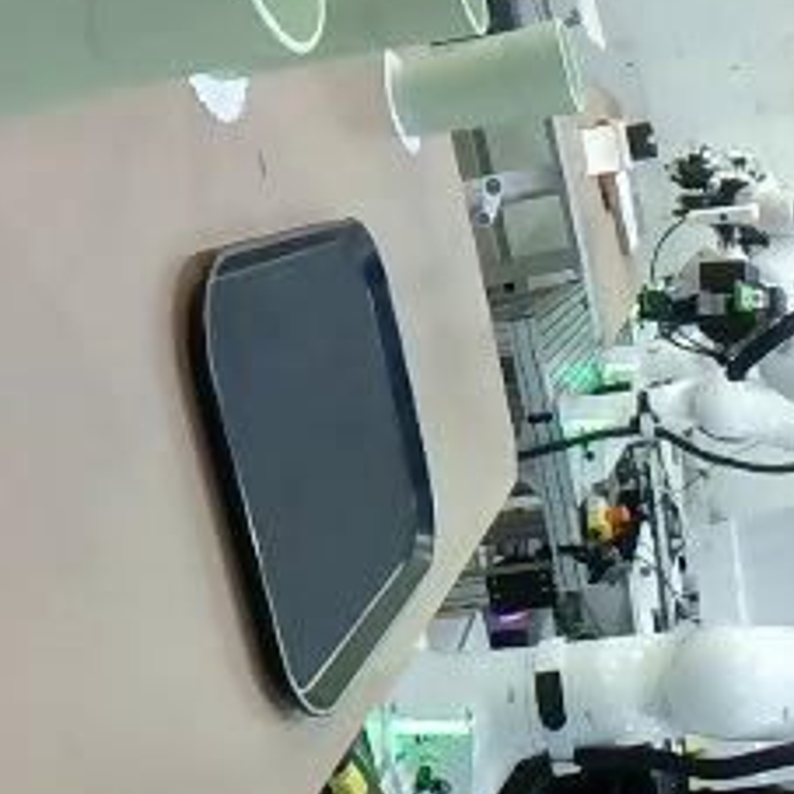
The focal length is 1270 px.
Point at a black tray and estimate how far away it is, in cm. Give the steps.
Pixel: (295, 334)
Edge pixels: (272, 240), (365, 660)
Apparent size = √((365 − 272)² + (660 − 240)²) = 430 px
Real size ≈ 26.4 cm
Depth = focal length × real size ÷ apparent size = 1270 × 26.4 ÷ 430 = 78.0 cm
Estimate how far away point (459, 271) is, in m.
1.206
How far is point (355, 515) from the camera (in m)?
0.813
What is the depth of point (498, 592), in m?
3.001
